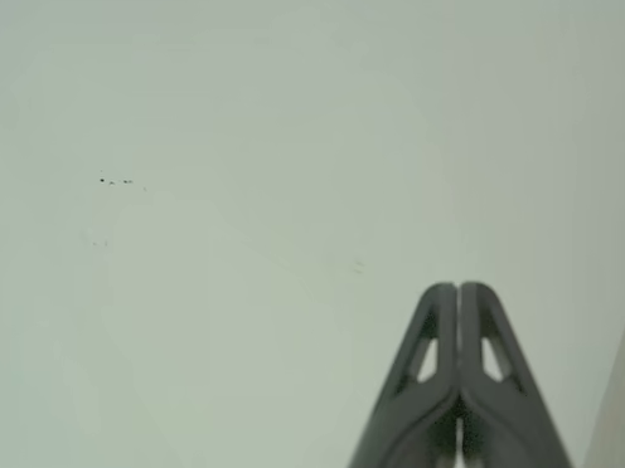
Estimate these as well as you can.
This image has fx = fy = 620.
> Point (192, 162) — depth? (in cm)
65.4
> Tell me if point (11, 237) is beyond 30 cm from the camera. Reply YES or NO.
YES
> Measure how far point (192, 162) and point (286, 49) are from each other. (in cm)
15.2
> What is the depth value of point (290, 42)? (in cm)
57.9
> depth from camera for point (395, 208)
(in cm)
63.8
